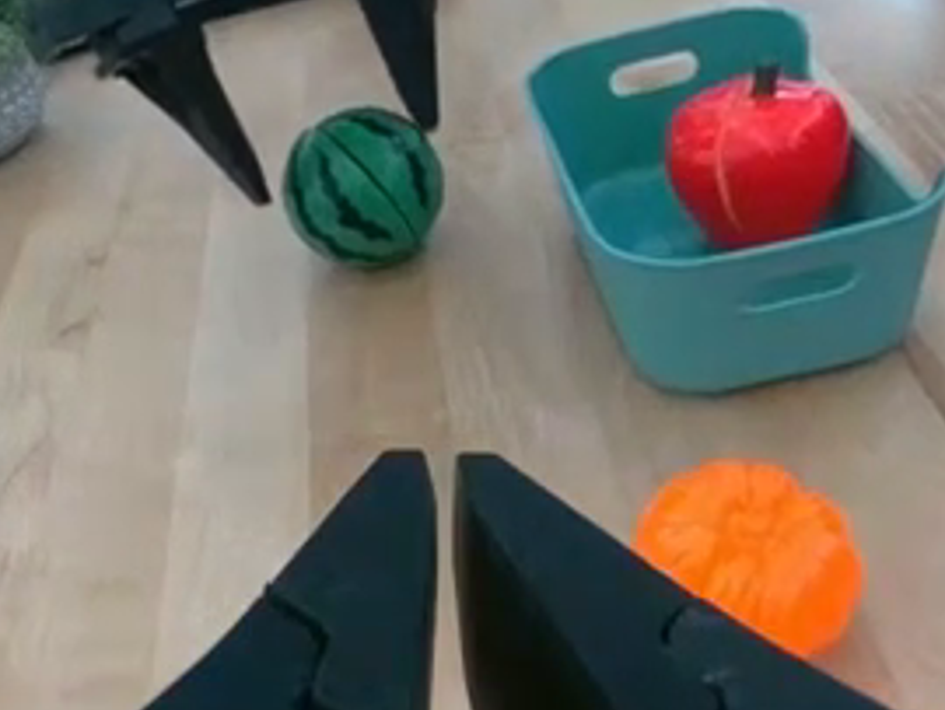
When the orange ball is dragged toward the photo's centre, which side of it trails, right or left?
(A) right
(B) left
A

If a robot misplaced the orange ball onto the striped green watermelon's location, which direction in the image fixes it, left or right?
(A) right
(B) left
A

If the two objects were actually the same size, which would look bigger in the image, the striped green watermelon or the orange ball?
(A) the striped green watermelon
(B) the orange ball
B

